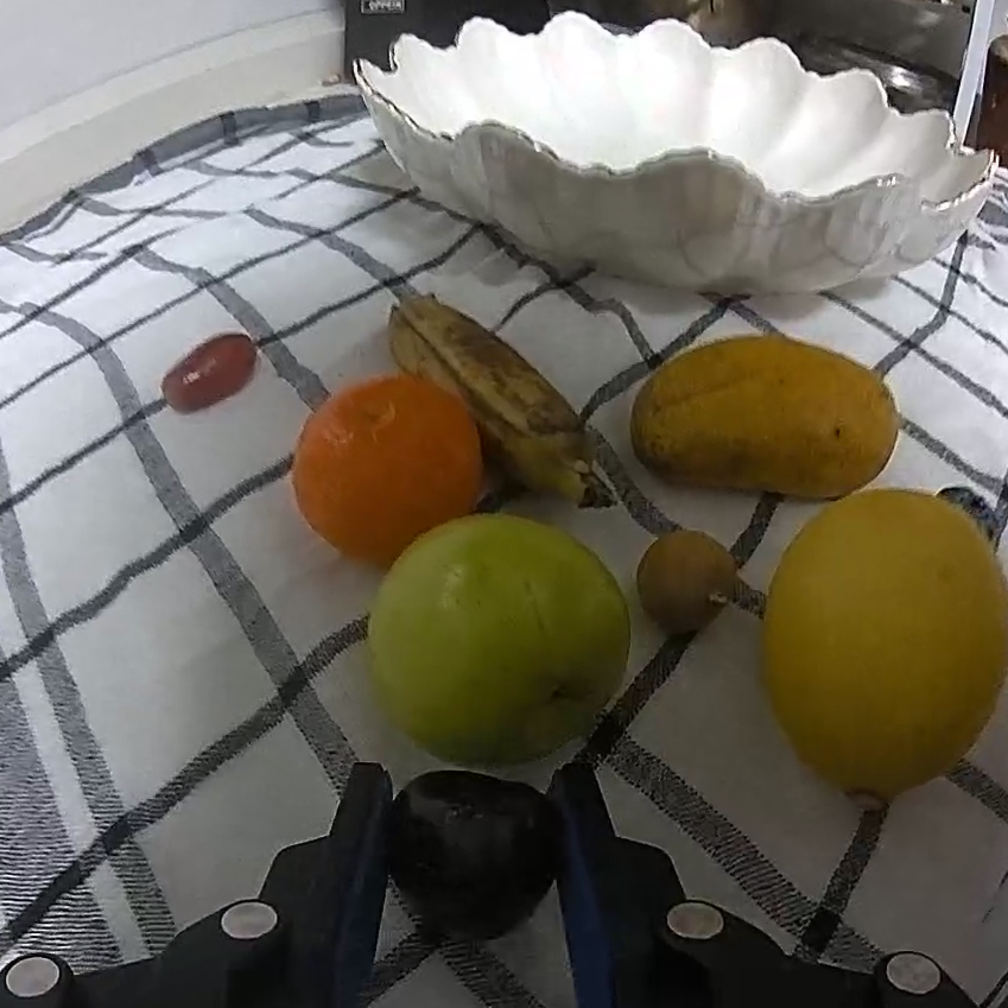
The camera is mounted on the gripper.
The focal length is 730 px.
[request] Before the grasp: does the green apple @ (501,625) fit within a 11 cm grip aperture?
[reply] Yes.
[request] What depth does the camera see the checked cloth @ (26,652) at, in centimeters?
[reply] About 16.9 cm.
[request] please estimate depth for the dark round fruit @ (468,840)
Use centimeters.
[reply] About 11.5 cm.
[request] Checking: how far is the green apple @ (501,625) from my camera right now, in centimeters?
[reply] About 12.1 cm.
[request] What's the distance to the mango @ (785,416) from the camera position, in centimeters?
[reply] About 16.7 cm.
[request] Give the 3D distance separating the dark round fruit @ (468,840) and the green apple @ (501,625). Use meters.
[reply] About 0.036 m.
